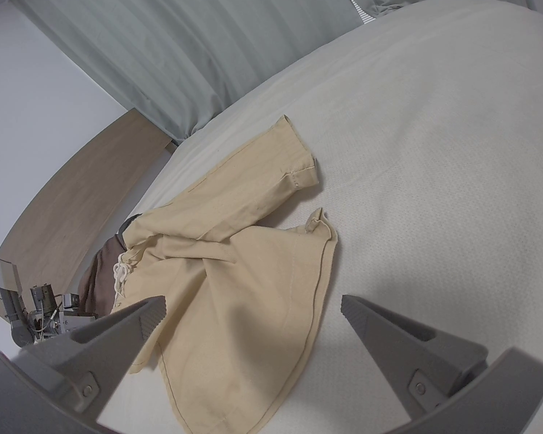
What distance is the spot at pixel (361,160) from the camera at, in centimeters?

16.0 centimeters

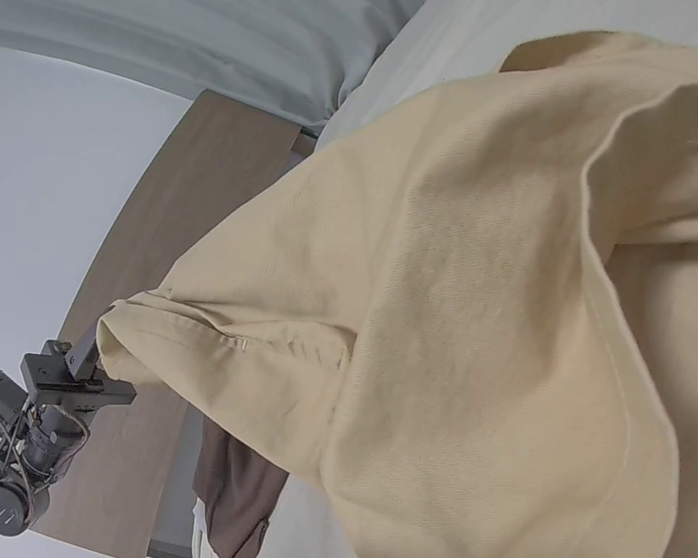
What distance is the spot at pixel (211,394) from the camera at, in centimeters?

21.6 centimeters

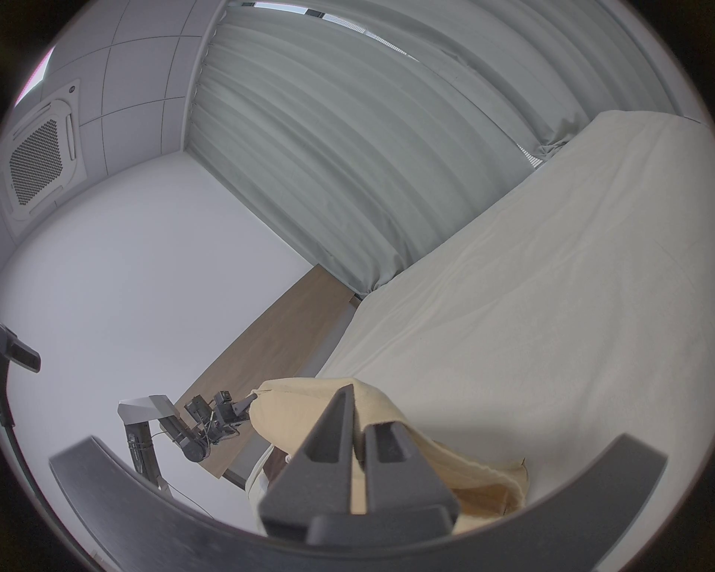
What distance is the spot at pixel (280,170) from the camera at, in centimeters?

119.1 centimeters

